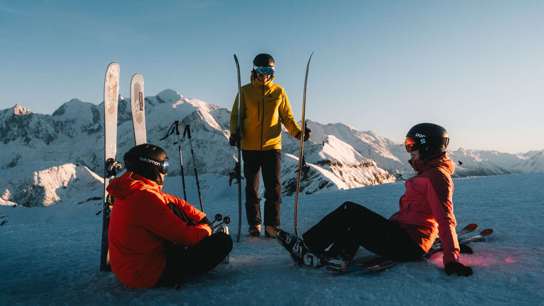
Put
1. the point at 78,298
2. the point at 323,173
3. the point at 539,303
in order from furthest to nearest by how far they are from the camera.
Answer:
1. the point at 323,173
2. the point at 78,298
3. the point at 539,303

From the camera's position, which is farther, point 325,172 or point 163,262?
point 325,172

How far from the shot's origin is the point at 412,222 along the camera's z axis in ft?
7.95

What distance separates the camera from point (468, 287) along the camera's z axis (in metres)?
1.97

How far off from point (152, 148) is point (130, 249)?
2.50 feet

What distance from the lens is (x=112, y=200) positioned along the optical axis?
9.18 feet

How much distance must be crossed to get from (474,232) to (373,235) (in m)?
1.87

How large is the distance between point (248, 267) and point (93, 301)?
1.21 m

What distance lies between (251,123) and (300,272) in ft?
6.85

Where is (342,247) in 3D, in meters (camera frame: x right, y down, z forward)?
(0.60, 0.79, 2.45)

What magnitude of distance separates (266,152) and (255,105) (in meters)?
0.64

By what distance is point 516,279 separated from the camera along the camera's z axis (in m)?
2.04

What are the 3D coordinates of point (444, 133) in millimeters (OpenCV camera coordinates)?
(1484, -168, 2492)

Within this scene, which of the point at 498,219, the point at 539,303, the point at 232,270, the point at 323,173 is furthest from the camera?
the point at 323,173

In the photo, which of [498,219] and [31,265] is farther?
[498,219]

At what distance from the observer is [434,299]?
73.5 inches

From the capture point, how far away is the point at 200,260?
228cm

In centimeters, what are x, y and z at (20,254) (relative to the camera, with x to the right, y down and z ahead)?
(-296, 119, 342)

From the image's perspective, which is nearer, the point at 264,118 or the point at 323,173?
the point at 264,118

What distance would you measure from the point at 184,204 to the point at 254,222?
164 centimetres

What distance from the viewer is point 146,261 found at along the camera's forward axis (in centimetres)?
210

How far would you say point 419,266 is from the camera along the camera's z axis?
93.3 inches

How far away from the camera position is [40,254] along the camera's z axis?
11.1ft
